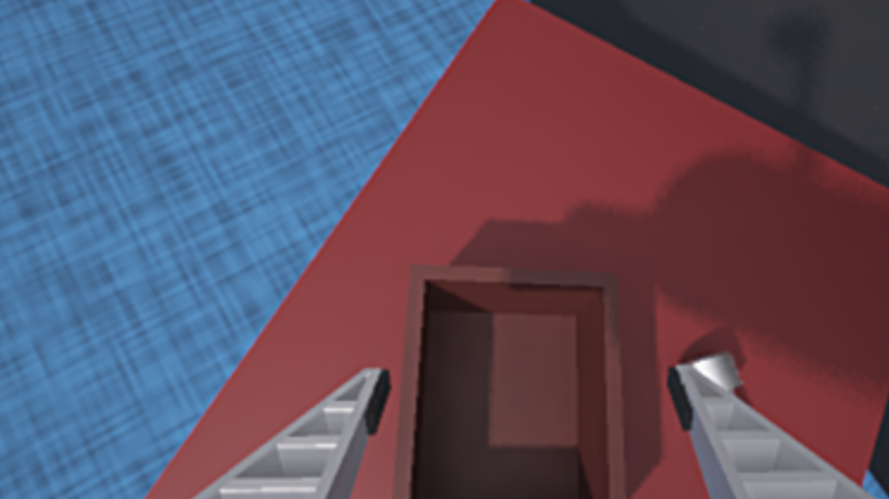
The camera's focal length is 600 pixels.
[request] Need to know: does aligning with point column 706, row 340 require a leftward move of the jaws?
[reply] no
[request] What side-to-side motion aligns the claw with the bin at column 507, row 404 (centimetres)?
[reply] 1.1 cm left
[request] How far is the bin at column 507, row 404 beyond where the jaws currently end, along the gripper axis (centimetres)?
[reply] 12.4 cm
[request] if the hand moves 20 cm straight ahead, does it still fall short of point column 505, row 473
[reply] no
